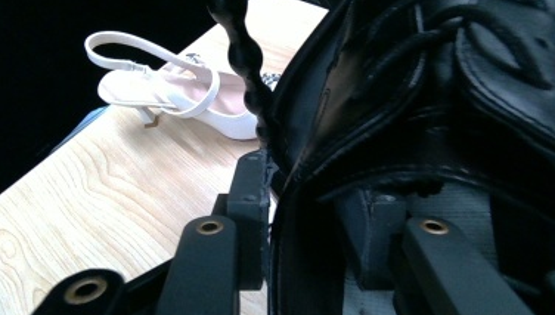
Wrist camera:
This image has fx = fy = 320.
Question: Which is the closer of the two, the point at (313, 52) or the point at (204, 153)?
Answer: Of the point at (313, 52) and the point at (204, 153), the camera is closer to the point at (313, 52).

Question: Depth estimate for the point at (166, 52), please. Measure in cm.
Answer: The distance between the lens and the point at (166, 52) is 32.7 cm.

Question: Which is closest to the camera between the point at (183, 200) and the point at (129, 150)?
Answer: Measured from the camera, the closer of the point at (183, 200) and the point at (129, 150) is the point at (183, 200).

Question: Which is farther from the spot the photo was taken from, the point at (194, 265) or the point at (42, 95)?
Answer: In terms of distance to the camera, between the point at (194, 265) and the point at (42, 95) the larger belongs to the point at (42, 95).

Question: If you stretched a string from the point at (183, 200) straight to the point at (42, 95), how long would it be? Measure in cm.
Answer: Taking depth into account, the point at (183, 200) and the point at (42, 95) are 56.6 cm apart.

